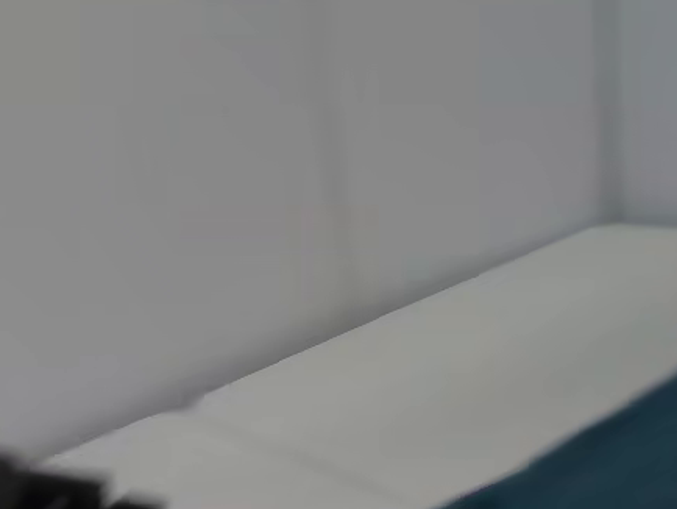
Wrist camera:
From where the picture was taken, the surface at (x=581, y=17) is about 109 centimetres away.
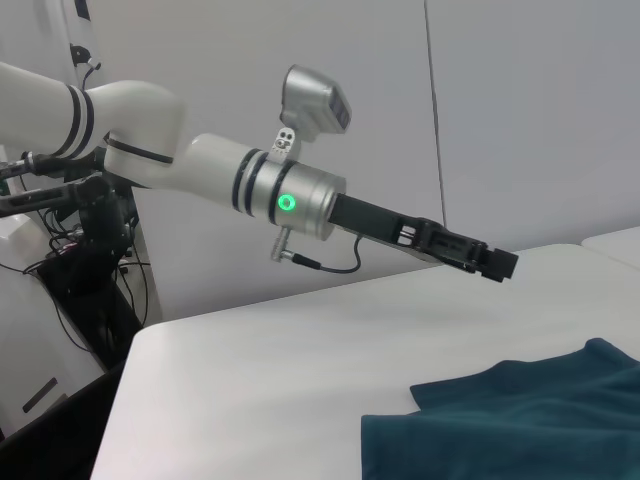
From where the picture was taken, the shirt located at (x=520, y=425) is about 44 centimetres away.
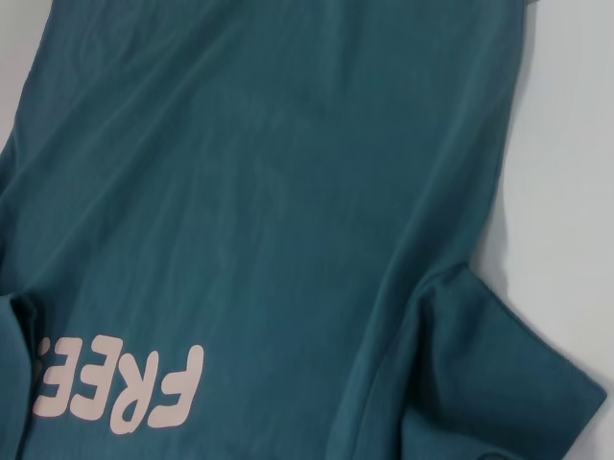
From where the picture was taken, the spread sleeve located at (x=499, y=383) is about 24 centimetres away.
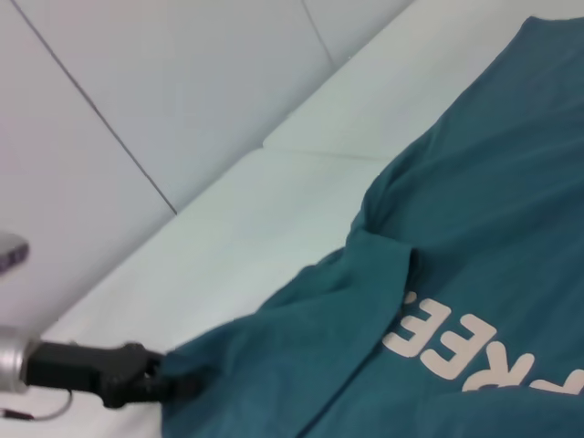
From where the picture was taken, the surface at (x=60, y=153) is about 79 centimetres away.
